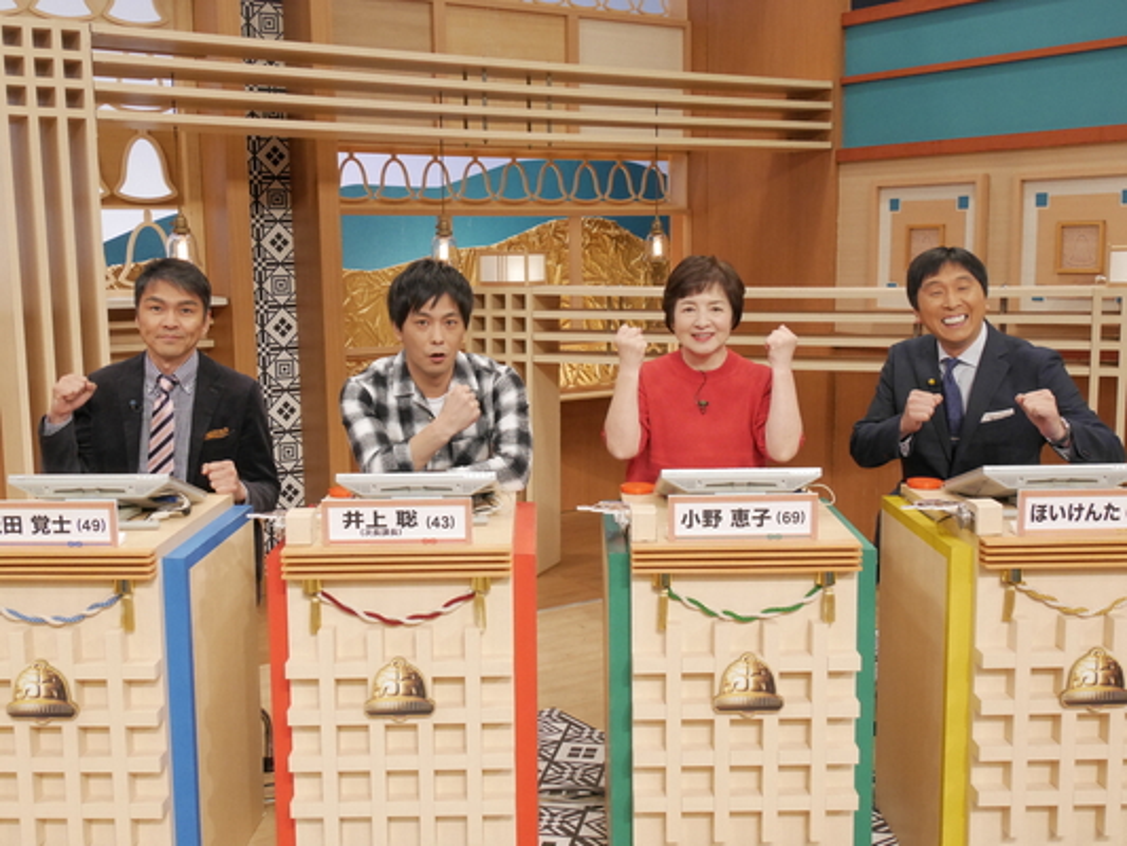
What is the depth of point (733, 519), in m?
2.752
